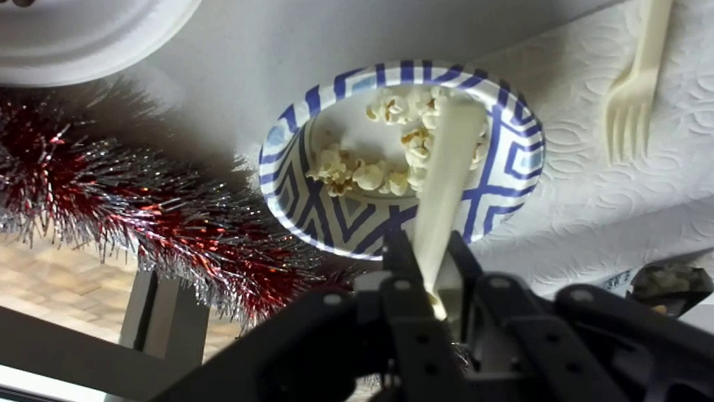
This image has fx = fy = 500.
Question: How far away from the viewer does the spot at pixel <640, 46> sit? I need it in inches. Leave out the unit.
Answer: 9.5

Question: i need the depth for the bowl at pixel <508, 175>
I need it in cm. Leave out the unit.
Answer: 26.7

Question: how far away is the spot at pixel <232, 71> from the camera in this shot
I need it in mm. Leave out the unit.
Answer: 248

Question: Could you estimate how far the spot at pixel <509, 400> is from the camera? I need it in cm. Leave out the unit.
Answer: 9.1

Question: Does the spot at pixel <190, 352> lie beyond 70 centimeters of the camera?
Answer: no

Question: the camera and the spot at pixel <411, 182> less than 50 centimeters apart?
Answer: yes

